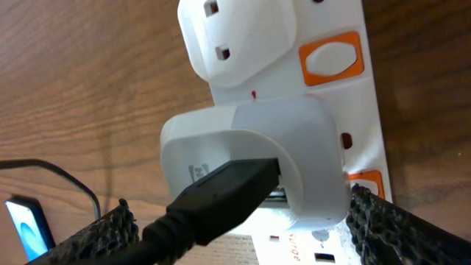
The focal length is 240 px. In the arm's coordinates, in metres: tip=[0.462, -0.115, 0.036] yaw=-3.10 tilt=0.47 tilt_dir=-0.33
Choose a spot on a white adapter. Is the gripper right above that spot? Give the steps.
White adapter: at (213, 135)
Going straight down, the gripper lands at: (270, 171)
Gap right in the picture ≈ -0.001 m
Gap up in the picture ≈ 0.037 m
Picture right, in the arm's axes = (cos(yaw), sin(yaw)) = (cos(-3.10), sin(-3.10)) = (-0.999, -0.042)
Picture up, in the arm's axes = (-sin(yaw), cos(yaw)) = (0.042, -0.999)
Move = gap right × picture right + gap up × picture up = -0.001 × (-0.999, -0.042) + 0.037 × (0.042, -0.999) = (0.003, -0.037) m
Goal = tip + move = (0.462, -0.115) + (0.003, -0.037) = (0.465, -0.152) m
Length of the move = √(0.003² + (-0.037)²) = 0.037 m
Lined up (within 0.02 m)? 0.037 ≥ 0.02, so no
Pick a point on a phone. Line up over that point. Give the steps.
Phone: at (23, 206)
Going straight down, the gripper lands at: (270, 171)
Gap right in the picture ≈ -0.306 m
Gap up in the picture ≈ -0.105 m
Picture right, in the arm's axes = (cos(yaw), sin(yaw)) = (cos(-3.10), sin(-3.10)) = (-0.999, -0.042)
Picture up, in the arm's axes = (-sin(yaw), cos(yaw)) = (0.042, -0.999)
Move = gap right × picture right + gap up × picture up = -0.306 × (-0.999, -0.042) + (-0.105) × (0.042, -0.999) = (0.301, 0.118) m
Goal = tip + move = (0.462, -0.115) + (0.301, 0.118) = (0.763, 0.003) m
Length of the move = √(0.301² + 0.118²) = 0.323 m
Already lined up (within 0.02 m)? 0.323 ≥ 0.02, so no
